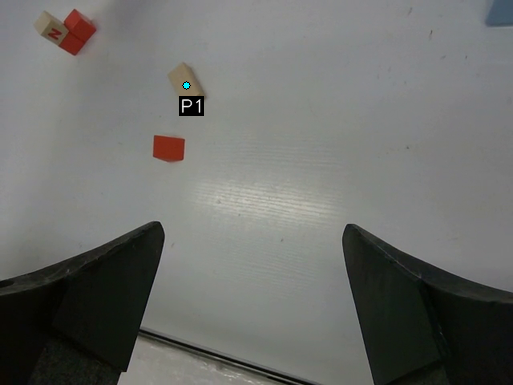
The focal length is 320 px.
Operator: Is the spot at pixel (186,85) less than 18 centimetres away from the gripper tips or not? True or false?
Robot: false
